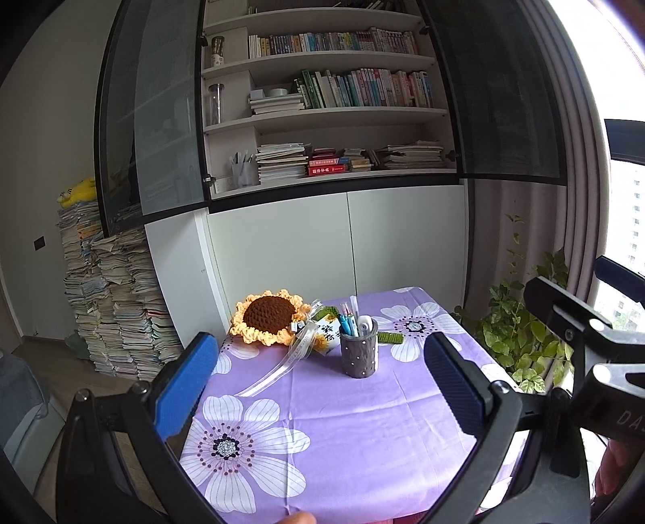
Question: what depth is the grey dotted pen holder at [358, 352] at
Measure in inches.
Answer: The camera is 16.1 in from the grey dotted pen holder at [358, 352].

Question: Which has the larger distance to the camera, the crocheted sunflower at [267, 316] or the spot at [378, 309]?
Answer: I'd go with the spot at [378, 309].

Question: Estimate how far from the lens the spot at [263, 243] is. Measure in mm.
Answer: It's roughly 879 mm from the lens.

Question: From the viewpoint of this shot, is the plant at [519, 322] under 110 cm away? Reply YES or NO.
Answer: YES

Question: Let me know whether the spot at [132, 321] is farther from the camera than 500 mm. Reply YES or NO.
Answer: YES

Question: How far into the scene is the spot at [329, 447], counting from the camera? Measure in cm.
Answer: It's 28.8 cm away.

